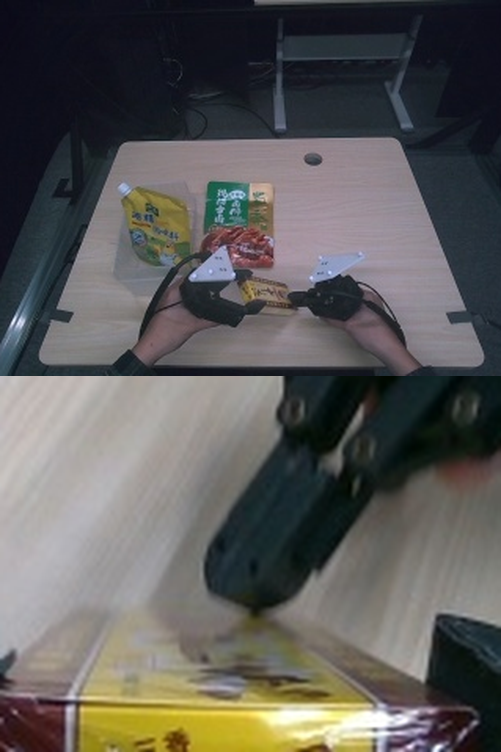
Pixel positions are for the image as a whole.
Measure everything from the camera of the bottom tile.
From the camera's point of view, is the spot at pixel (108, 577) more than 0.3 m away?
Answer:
no
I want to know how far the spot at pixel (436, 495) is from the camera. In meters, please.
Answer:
approx. 0.281 m
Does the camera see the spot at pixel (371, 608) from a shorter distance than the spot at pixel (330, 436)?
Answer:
no
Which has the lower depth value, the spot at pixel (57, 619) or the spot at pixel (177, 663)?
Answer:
the spot at pixel (177, 663)
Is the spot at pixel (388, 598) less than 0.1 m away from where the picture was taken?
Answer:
no
